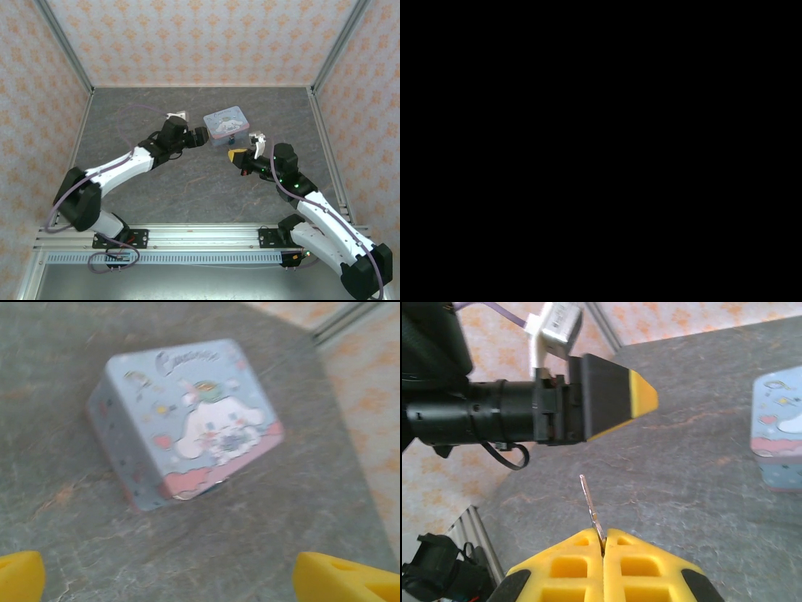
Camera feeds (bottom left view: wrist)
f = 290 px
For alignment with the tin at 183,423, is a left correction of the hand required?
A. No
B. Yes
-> A
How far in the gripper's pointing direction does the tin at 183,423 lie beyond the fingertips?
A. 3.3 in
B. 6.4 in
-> B
